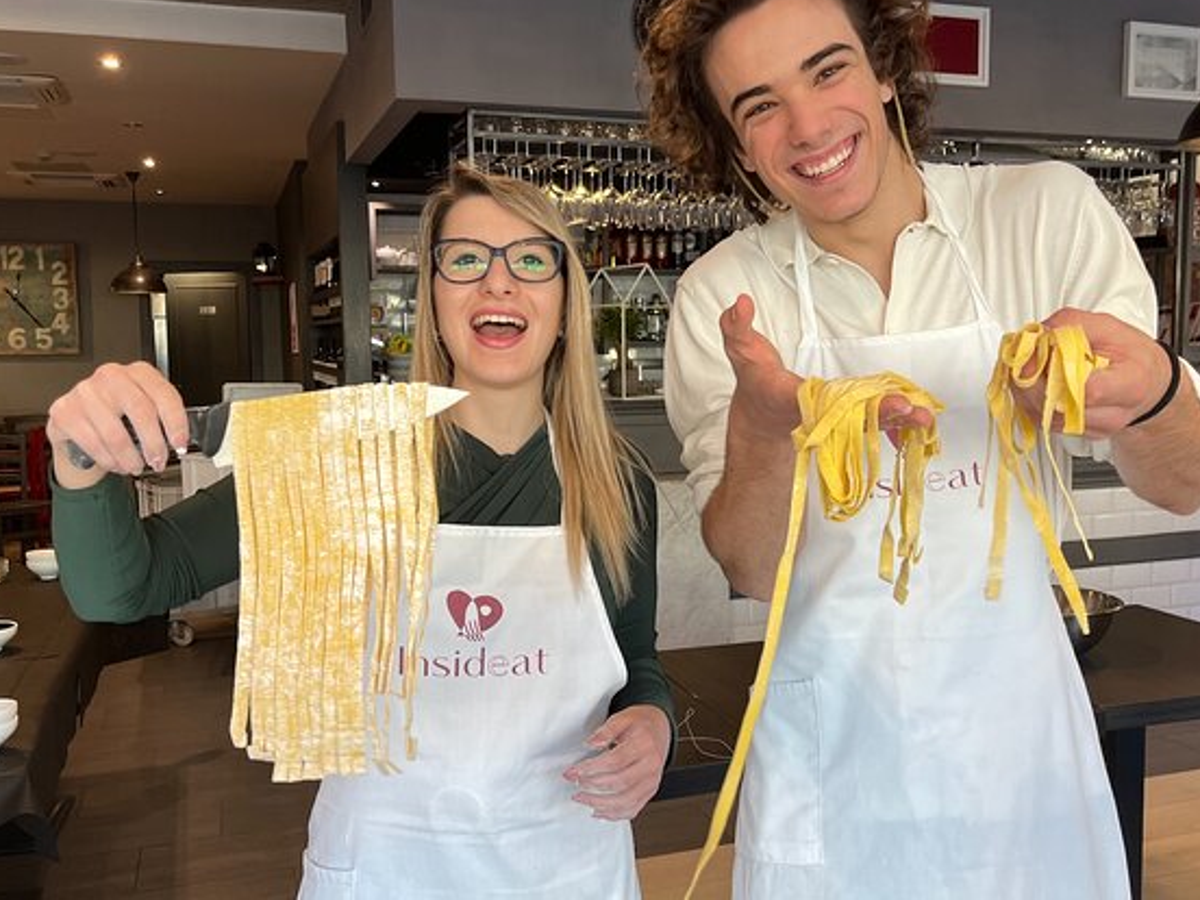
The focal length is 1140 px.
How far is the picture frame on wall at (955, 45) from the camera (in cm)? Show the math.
Endpoints: (958, 5), (958, 86)
True size ≈ 37.4 cm
Size in the image = 86 - 5 = 81 px
Distance from the camera = focal length · true size / size in the image = 1140 · 37.4 / 81 = 526.4 cm
